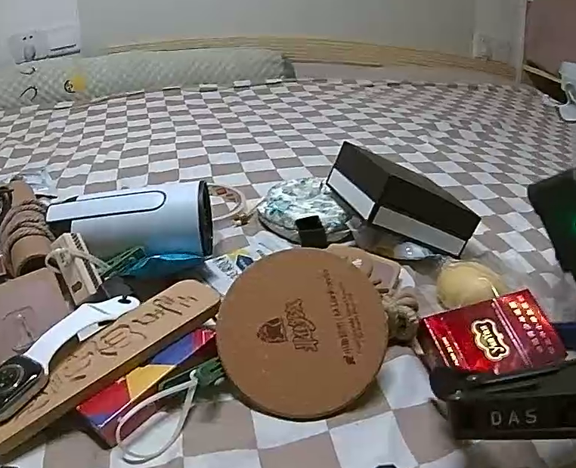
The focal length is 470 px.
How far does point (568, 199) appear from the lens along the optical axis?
158 millimetres

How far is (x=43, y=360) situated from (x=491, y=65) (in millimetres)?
1620

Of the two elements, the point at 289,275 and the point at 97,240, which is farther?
the point at 97,240

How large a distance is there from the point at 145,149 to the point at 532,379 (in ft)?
1.902

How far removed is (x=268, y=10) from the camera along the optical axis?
114.9 centimetres

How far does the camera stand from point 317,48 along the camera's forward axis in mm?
1235

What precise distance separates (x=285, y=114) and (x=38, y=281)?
2.099 feet

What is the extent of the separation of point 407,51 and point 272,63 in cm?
47.2

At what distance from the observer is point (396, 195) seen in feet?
1.232

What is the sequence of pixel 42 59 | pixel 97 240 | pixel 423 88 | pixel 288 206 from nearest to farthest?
pixel 97 240 < pixel 288 206 < pixel 42 59 < pixel 423 88

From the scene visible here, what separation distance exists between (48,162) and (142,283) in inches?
15.46

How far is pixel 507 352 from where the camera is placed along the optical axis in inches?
9.84

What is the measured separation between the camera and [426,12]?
128.3 centimetres

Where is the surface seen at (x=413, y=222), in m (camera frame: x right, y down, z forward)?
(0.107, -0.013, 0.391)

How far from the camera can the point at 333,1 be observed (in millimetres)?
1190

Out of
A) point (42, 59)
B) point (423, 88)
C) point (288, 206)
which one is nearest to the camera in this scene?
point (288, 206)

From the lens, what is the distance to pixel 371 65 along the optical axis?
1306 mm

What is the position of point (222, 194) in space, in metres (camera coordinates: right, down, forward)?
(-0.069, -0.043, 0.496)

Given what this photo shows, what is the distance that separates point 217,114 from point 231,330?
0.643 m

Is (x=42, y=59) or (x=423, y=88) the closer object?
(x=42, y=59)

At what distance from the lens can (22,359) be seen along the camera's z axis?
0.757 ft

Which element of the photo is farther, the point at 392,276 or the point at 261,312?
the point at 392,276

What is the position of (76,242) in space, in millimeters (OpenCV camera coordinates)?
(-161, 2, 334)
